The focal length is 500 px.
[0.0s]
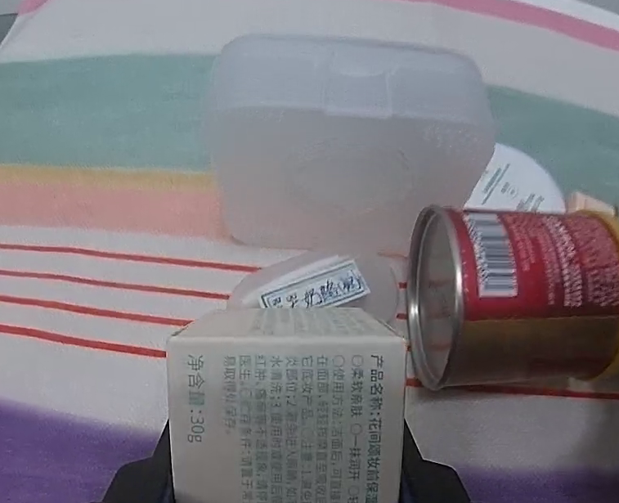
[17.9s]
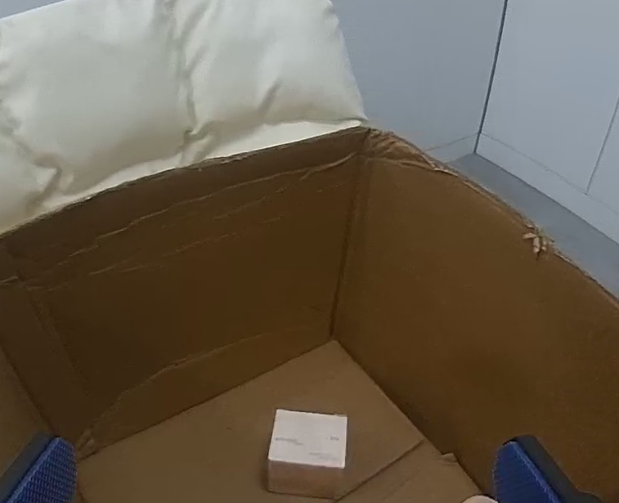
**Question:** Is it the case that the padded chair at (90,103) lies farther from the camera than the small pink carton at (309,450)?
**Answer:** Yes.

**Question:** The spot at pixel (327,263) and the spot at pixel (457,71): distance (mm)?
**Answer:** Close to 1186mm.

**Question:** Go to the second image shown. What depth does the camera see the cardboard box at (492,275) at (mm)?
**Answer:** I'd estimate 288mm.

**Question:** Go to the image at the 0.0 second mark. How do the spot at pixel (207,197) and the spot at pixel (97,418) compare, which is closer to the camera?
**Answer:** The spot at pixel (97,418), by the look of it.

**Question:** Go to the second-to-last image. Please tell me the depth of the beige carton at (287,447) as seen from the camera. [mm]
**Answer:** It's 83mm away.

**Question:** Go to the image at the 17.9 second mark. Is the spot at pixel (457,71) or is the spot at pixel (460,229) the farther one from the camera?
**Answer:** The spot at pixel (457,71) is farther.

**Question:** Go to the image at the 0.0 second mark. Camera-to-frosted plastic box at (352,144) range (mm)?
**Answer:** Roughly 130mm.

